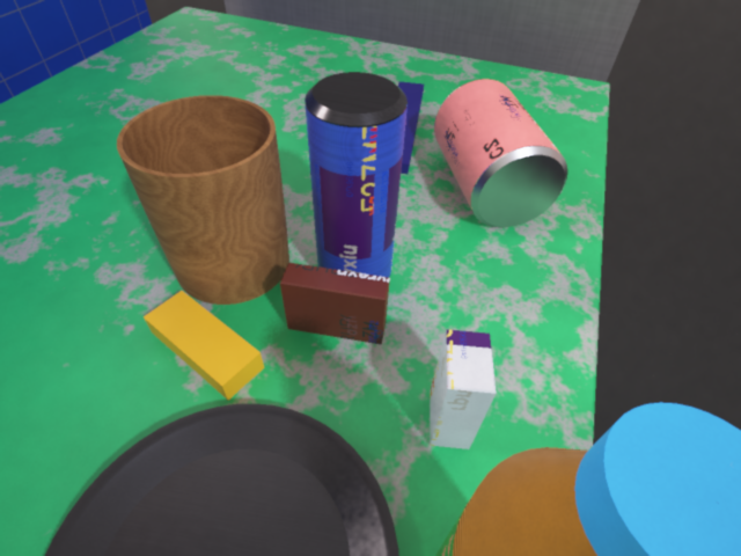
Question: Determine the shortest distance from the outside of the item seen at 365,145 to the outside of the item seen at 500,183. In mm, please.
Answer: ~69 millimetres

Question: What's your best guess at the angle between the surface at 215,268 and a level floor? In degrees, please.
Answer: ~88°

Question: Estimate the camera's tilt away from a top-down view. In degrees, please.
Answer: ~42°

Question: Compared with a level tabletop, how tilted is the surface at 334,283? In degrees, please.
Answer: ~0°

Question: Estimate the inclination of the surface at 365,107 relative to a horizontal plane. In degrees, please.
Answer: ~0°

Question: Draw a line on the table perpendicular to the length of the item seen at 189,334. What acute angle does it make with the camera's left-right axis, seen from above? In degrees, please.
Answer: ~53°

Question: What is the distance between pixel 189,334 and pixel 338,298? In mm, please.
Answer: ~92 millimetres

